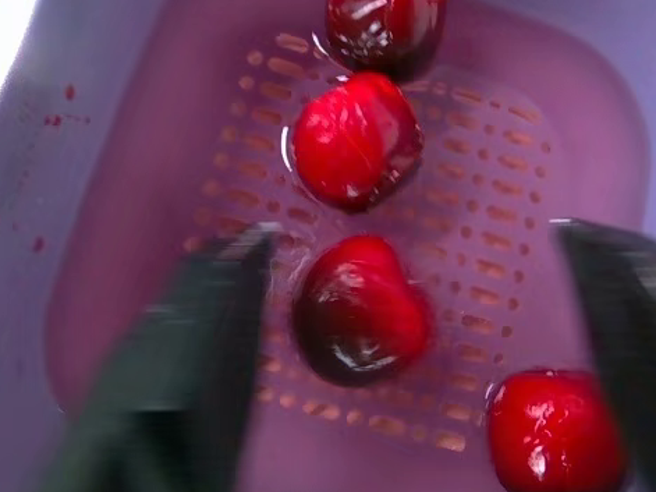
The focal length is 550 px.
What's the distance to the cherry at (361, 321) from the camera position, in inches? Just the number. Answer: 4.7
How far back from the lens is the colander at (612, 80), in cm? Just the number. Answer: 14.2
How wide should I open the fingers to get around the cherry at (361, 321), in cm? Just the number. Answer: 2.9
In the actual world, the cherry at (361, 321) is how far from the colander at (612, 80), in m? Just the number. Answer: 0.090
